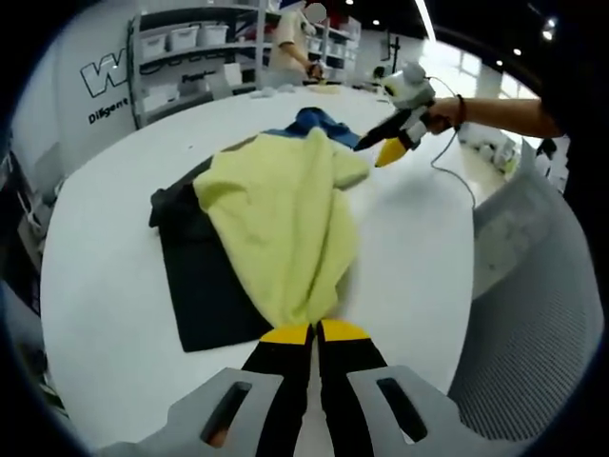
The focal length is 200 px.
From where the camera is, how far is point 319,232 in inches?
7.59

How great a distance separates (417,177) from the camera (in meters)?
0.35

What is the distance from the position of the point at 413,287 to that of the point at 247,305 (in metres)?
0.16

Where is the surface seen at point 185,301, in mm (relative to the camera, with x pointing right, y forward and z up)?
(-115, 154, -68)

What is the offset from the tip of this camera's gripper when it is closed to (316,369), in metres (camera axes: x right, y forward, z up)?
(0.008, 0.003, -0.058)

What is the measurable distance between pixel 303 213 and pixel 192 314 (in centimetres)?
15.1

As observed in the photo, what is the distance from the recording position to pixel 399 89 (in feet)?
0.77

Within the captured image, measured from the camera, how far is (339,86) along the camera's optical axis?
162.8cm

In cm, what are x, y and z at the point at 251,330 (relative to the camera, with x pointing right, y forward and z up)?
(-4.7, 14.5, -8.4)

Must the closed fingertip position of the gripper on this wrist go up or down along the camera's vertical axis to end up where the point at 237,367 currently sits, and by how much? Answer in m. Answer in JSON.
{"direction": "down", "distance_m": 0.058}

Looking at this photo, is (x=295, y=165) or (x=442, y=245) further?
(x=295, y=165)

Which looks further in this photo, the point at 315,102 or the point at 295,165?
the point at 315,102

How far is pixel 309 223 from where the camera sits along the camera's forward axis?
0.667ft

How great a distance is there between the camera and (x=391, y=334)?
14.9 centimetres

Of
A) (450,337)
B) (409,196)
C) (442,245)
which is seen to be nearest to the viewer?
(450,337)

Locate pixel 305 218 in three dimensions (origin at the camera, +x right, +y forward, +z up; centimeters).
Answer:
(-0.3, 20.9, 1.0)

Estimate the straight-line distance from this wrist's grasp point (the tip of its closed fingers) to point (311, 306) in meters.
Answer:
0.03

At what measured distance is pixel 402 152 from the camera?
246 millimetres

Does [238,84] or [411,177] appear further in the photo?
[238,84]

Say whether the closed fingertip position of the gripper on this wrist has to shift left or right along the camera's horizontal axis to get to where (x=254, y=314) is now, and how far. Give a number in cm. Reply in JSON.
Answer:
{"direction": "left", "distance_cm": 4.3}

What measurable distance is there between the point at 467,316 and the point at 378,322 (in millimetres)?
115

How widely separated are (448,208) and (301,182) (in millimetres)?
257

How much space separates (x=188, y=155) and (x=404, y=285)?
451 mm

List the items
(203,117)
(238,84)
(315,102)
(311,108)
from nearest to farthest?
1. (311,108)
2. (203,117)
3. (315,102)
4. (238,84)

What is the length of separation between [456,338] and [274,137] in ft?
1.49

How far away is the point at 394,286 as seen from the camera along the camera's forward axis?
0.18 metres

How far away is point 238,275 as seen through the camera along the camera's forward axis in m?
0.17
